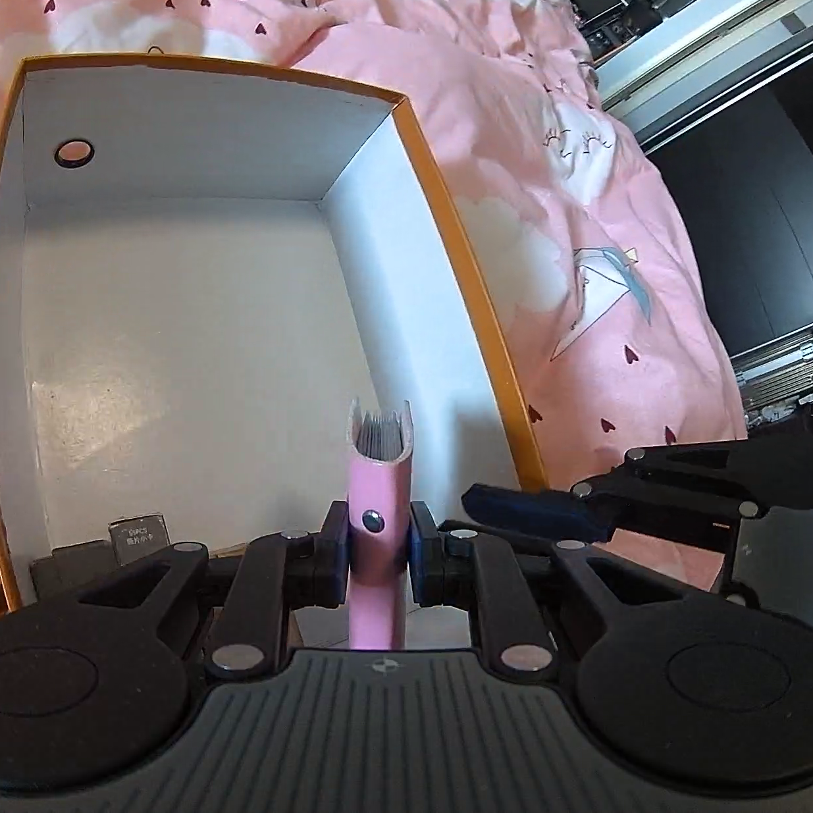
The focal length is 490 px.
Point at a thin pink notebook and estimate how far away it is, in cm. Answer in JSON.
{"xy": [378, 484], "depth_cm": 11.7}
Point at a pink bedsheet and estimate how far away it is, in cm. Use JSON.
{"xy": [579, 187], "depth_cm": 56.0}
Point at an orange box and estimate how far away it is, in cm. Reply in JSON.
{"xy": [224, 66], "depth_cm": 19.4}
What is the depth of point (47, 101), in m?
0.162
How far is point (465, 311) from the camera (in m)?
0.246
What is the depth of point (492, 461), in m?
0.243
